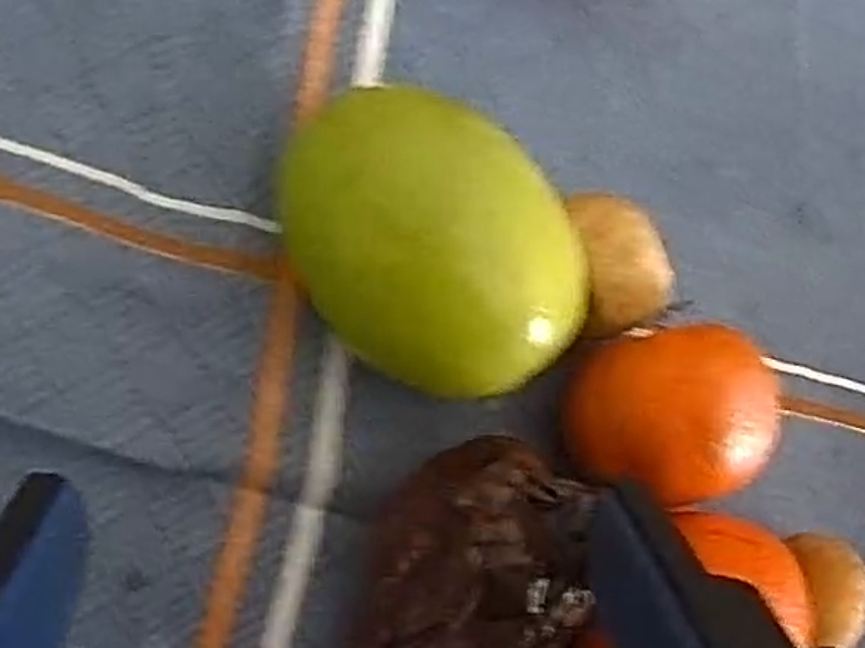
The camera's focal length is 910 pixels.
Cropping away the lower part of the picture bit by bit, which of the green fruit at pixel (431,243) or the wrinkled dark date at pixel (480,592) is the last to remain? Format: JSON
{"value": "the green fruit"}

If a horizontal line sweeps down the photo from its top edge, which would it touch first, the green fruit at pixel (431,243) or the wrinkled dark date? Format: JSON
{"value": "the green fruit"}

